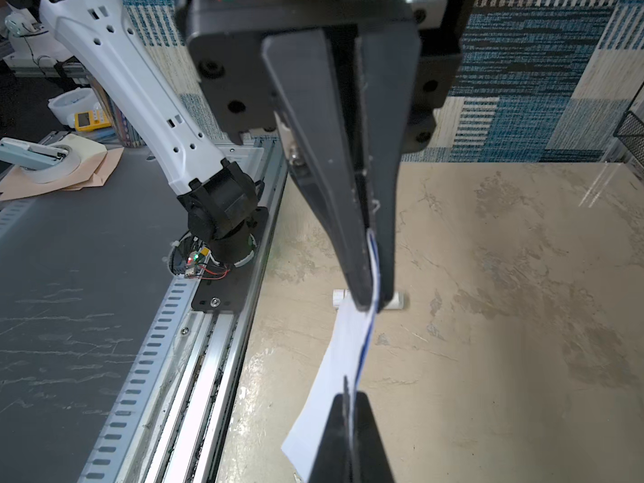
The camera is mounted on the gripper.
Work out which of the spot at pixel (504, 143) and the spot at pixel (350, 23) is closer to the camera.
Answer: spot at pixel (350, 23)
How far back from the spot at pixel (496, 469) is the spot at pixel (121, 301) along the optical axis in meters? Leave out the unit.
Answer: 0.172
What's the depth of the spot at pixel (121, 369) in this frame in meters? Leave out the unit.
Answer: 0.405
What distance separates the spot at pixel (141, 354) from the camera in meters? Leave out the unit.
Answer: 0.415
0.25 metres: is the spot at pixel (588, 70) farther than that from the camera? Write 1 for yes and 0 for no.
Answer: 1
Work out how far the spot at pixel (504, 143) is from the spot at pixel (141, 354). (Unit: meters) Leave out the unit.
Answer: 0.764
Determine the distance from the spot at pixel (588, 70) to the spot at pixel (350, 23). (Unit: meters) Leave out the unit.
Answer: 0.710
